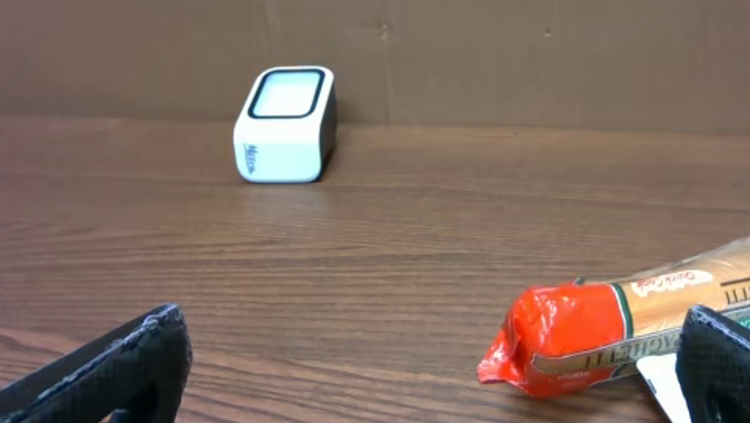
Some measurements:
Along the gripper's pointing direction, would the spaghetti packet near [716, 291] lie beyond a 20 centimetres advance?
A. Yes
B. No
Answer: B.
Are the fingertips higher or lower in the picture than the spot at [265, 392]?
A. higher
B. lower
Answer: A.
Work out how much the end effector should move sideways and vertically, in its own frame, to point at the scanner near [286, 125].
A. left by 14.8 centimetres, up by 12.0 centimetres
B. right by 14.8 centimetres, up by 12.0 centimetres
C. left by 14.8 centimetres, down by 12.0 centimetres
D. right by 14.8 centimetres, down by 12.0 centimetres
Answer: C.
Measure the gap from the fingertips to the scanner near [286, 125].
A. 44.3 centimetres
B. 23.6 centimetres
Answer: A.
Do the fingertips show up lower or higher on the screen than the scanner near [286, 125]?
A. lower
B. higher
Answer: A.
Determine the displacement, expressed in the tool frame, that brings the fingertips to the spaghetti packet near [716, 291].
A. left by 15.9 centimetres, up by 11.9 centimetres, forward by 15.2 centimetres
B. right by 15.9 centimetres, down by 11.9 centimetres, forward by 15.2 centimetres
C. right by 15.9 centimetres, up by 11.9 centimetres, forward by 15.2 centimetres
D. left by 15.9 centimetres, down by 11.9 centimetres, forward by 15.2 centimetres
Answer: B.
